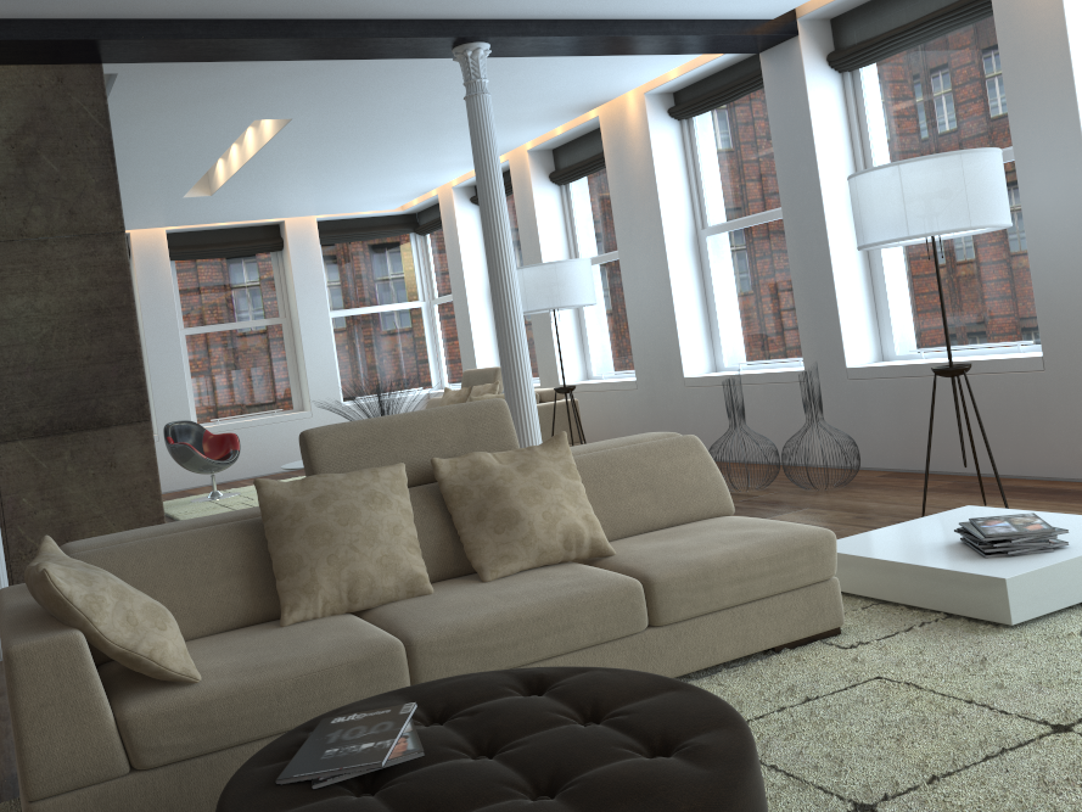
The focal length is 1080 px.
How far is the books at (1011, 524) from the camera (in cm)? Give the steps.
Edges: (977, 535), (1065, 528)
Physical span: about 31.4 cm
Span in the image = sqrt((1065 - 977)^2 + (535 - 528)^2) = 88 px
Depth = focal length * physical span / span in the image = 1080 * 31.4 / 88 = 385.4 cm
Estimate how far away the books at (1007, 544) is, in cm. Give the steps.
Edges: (961, 541), (1065, 545)
Physical span: about 36.7 cm
Span in the image = sqrt((1065 - 961)^2 + (545 - 541)^2) = 104 px
Depth = focal length * physical span / span in the image = 1080 * 36.7 / 104 = 381.1 cm
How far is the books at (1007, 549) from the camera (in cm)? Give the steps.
Edges: (962, 543), (1065, 544)
Physical span: about 36.3 cm
Span in the image = sqrt((1065 - 962)^2 + (544 - 543)^2) = 103 px
Depth = focal length * physical span / span in the image = 1080 * 36.3 / 103 = 380.6 cm
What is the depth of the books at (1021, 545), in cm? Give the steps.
Edges: (961, 541), (1068, 545)
Physical span: about 37.7 cm
Span in the image = sqrt((1068 - 961)^2 + (545 - 541)^2) = 107 px
Depth = focal length * physical span / span in the image = 1080 * 37.7 / 107 = 380.5 cm
